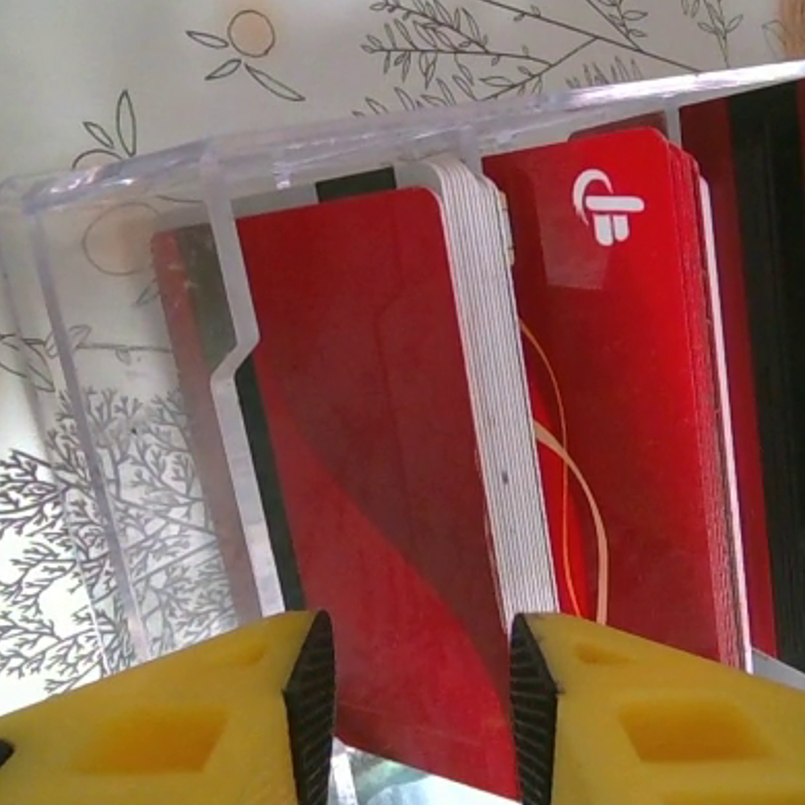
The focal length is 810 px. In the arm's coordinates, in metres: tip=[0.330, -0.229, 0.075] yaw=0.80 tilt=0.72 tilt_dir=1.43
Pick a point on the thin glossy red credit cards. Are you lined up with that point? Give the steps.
Thin glossy red credit cards: at (607, 436)
Where the gripper would land, going straight down: (294, 575)
Offset right in the image: about 0.038 m
Offset up in the image: about 0.021 m
Image right, in the arm's axes = (cos(yaw), sin(yaw)) = (cos(0.80), sin(0.80)) = (0.697, 0.717)
Image up, in the arm's axes = (-sin(yaw), cos(yaw)) = (-0.717, 0.697)
Move = offset right * image right + offset up * image up = 0.038 * (0.697, 0.717) + 0.021 * (-0.717, 0.697) = (0.011, 0.042) m
Goal = tip + move = (0.330, -0.229) + (0.011, 0.042) = (0.341, -0.187) m
Distance to move = sqrt(0.011^2 + 0.042^2) = 0.043 m
Lined up (within 0.02 m)? 0.043 >= 0.02, so no
